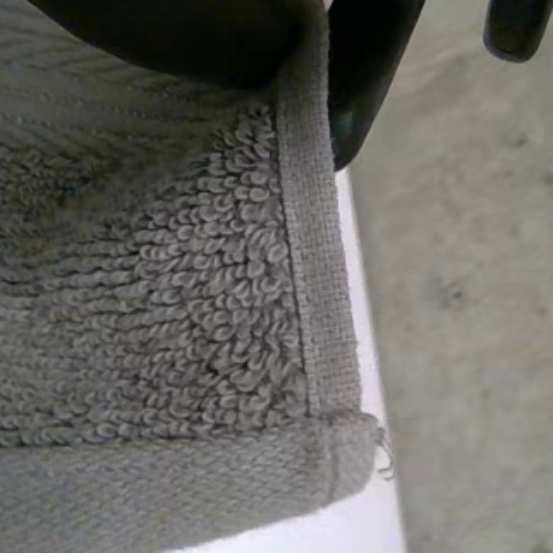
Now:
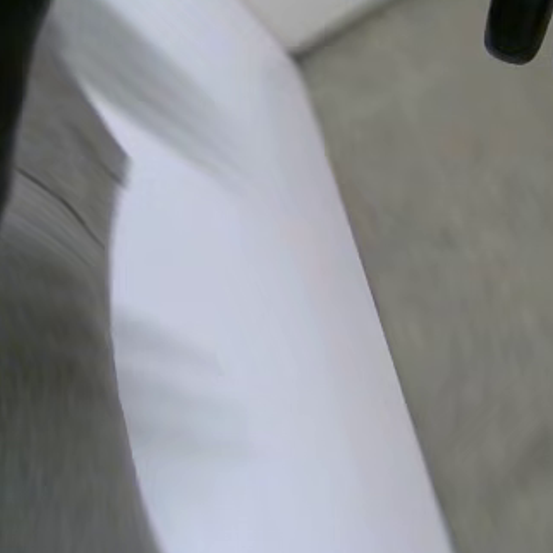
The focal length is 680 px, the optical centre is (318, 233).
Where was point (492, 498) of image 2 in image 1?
[393, 122]
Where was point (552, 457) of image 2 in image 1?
[460, 84]
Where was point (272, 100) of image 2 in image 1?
out of view
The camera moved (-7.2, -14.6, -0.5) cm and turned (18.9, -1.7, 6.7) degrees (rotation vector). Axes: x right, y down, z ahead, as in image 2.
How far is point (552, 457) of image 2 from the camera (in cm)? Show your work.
In image 1: (460, 84)
Lens distortion: small
Corrected for the turn = (460, 84) rotated by (-18.9, 1.7, -6.7) degrees = (473, 294)
Disparity in y = 294 - 457 = -163 px
Pixels from centre = 294 - 233 = 61 px
Depth = (focal length · move down - pixels from centre · move ahead) / disparity = (680 · (-14.6) - 61 · (-0.5)) / (-163) = (-9928 - (-30.5)) / (-163) = -9897.5 / (-163) = 60.7 cm
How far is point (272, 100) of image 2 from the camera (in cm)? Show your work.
In image 1: out of view, so can't triangulate
Estimated depth ≈ 75.1 cm
